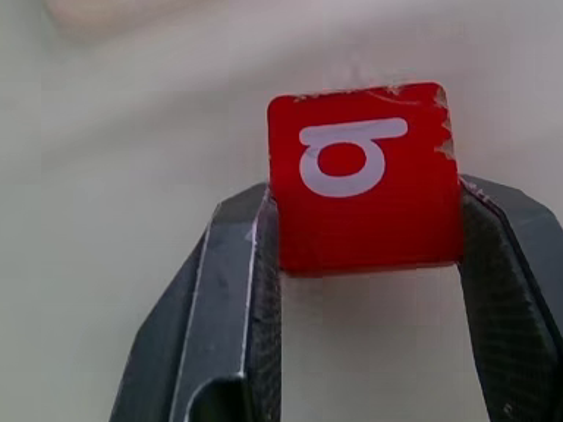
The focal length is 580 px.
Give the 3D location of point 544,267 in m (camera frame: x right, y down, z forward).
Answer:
(0.031, 0.007, 0.066)

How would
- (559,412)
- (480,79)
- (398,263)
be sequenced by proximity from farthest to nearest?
1. (480,79)
2. (398,263)
3. (559,412)

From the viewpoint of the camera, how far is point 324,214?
0.306 feet

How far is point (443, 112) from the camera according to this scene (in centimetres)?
9.5

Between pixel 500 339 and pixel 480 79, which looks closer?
pixel 500 339

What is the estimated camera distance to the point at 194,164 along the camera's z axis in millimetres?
118

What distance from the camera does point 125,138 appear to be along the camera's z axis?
0.390 ft

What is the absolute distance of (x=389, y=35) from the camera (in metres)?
0.122

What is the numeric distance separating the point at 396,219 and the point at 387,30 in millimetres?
52

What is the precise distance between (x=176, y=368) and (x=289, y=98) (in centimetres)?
5.4

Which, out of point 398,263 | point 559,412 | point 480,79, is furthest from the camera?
point 480,79

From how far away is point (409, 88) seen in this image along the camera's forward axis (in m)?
0.097

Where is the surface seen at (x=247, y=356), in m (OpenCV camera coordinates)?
(-0.003, 0.015, 0.063)

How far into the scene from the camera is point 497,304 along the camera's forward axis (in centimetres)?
7.2

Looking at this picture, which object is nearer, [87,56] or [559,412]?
[559,412]

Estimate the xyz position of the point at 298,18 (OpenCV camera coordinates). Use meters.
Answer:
(0.004, -0.042, 0.123)

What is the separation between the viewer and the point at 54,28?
0.408ft

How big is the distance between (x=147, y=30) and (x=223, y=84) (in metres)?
0.020

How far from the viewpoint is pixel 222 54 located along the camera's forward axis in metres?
0.121

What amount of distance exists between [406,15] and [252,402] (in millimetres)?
93

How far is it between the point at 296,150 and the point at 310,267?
2.0 cm
